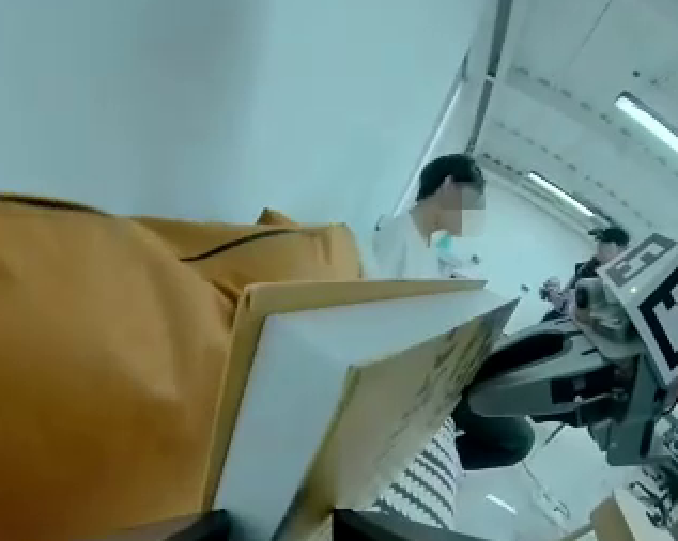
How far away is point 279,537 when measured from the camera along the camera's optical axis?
0.068m

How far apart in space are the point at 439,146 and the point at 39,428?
13.400ft

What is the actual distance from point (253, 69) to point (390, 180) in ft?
3.978

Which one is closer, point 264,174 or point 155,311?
point 155,311

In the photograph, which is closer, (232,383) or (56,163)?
(232,383)

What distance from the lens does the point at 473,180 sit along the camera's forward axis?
42.10 inches

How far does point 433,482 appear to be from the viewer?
22.75 inches

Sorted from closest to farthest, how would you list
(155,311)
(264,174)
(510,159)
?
(155,311)
(264,174)
(510,159)

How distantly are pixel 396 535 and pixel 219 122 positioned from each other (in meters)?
0.553

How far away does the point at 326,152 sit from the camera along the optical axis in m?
0.880

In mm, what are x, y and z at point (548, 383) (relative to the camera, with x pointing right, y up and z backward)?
(149, -70, -203)

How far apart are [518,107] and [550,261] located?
2800mm

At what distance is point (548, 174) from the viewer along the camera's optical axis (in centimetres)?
498.1

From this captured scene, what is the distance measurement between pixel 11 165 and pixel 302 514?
38.2 cm

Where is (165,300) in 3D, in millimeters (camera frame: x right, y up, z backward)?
(-110, -15, -187)

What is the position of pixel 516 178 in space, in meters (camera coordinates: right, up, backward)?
(3.046, 1.669, -5.533)

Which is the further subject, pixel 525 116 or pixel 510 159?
pixel 510 159

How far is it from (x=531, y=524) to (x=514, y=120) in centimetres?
468.3

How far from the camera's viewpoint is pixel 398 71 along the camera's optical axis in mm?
1069

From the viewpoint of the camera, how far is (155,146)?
38.8 centimetres

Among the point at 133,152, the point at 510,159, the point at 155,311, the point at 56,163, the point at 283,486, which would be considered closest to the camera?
the point at 283,486

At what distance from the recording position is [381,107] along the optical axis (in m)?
1.088

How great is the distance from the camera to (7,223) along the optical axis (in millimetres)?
101
